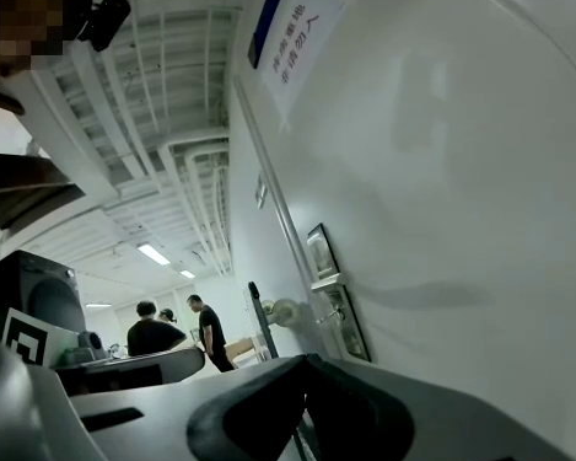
Question: Compare the depth of pixel (288, 232) and pixel (172, 299). Which is farther?
Answer: pixel (172, 299)

Question: Compare the depth of pixel (441, 213) and pixel (294, 128). Which is farther?
Answer: pixel (294, 128)

Question: Compare the depth of pixel (338, 315) and pixel (194, 165). Which is farther?
Answer: pixel (194, 165)

Question: I want to know how far pixel (227, 212) is from the camera.
Answer: 2291 millimeters

Question: Estimate, in the real 3D scene, the distance from pixel (227, 212) to pixel (288, 232).
Answer: 1865 millimeters

